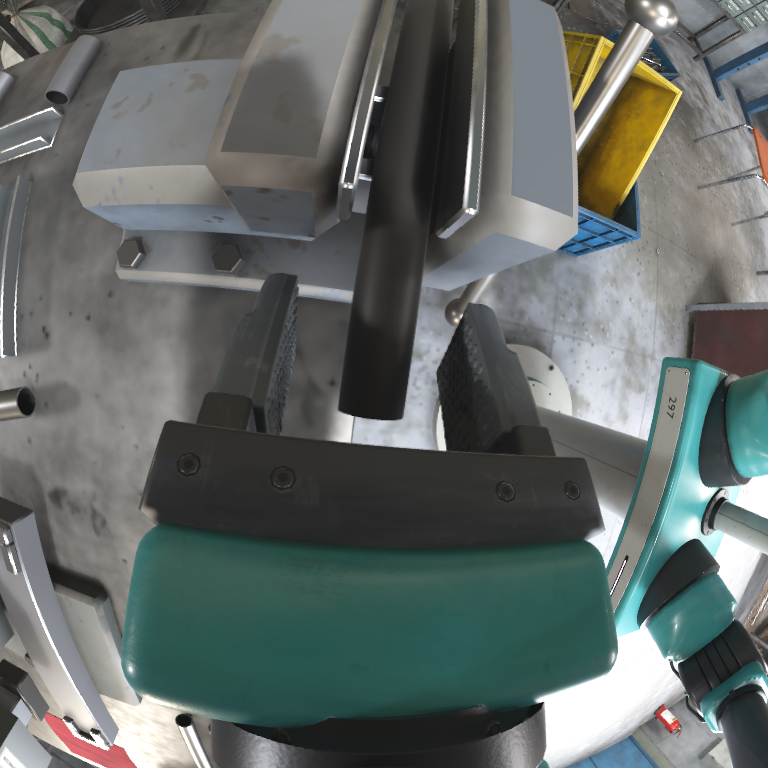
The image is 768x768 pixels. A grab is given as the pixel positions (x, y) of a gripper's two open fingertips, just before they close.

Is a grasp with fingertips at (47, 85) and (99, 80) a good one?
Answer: Yes

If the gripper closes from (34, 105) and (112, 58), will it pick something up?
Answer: Yes

